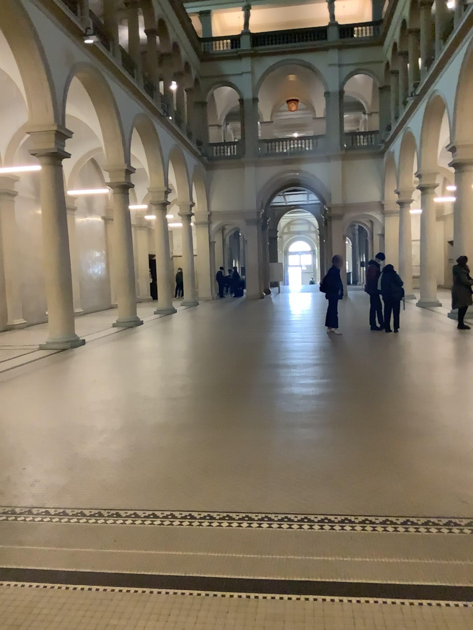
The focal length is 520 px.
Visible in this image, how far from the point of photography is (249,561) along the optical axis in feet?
9.14

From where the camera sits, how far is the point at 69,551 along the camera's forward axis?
2.96m

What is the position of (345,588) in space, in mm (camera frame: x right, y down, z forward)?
(531, 1361, 2533)

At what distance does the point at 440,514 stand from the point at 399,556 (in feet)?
1.94

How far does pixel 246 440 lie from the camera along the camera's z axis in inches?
184

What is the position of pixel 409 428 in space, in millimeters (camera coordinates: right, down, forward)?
(1589, 1102, 4781)

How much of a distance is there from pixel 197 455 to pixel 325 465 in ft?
3.51

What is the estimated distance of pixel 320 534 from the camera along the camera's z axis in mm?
3033

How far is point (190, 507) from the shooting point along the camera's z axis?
11.4ft

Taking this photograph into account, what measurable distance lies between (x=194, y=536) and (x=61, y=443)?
2100 mm

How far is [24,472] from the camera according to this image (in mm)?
4109

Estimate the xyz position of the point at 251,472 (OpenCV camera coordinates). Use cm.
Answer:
(12, 126, 399)

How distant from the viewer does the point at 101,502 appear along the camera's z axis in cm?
356

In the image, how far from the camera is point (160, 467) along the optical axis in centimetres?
415

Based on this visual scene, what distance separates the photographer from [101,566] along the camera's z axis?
2818 millimetres
